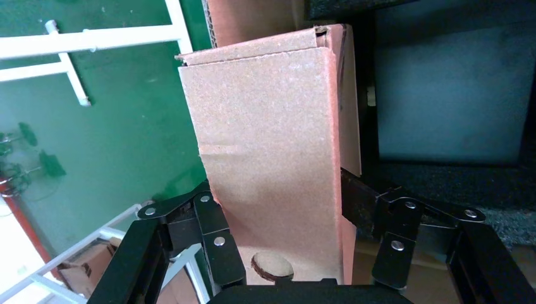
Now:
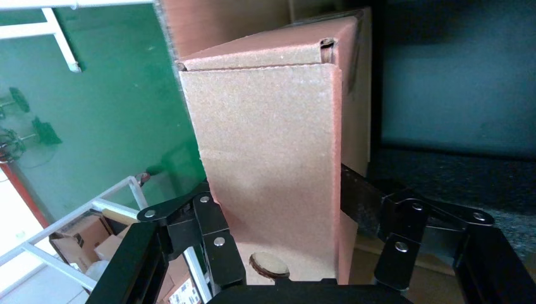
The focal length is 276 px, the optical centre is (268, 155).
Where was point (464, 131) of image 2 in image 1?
[449, 142]
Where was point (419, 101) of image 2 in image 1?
[408, 118]
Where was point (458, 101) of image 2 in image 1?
[441, 117]
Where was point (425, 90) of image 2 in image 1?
[412, 110]
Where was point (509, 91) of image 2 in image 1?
[481, 107]
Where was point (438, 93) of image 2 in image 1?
[424, 111]
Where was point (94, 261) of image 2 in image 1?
hidden
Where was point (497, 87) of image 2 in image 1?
[471, 104]
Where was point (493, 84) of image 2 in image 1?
[468, 102]
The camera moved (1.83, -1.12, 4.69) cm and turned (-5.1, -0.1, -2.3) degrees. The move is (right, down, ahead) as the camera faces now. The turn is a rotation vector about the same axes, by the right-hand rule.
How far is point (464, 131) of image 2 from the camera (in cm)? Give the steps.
In image 1: (449, 142)
Lens distortion: small
Corrected for the turn = (449, 142) rotated by (5.1, 0.1, 2.3) degrees = (452, 125)
Disparity in x = 452 - 464 = -12 px
Pixels from centre = 452 - 268 = 184 px
Depth = (focal length * move right - pixels from centre * move ahead) / disparity = (276 * 1.83 - 184 * 4.69) / (-12) = (505.08 - 862.96) / (-12) = -357.88 / (-12) = 29.8 cm
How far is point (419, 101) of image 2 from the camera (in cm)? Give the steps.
In image 1: (408, 118)
Lens distortion: small
Corrected for the turn = (408, 118) rotated by (5.1, 0.1, 2.3) degrees = (413, 98)
Disparity in x = 413 - 419 = -6 px, too small to triangulate
Estimated depth ≈ 29.6 cm
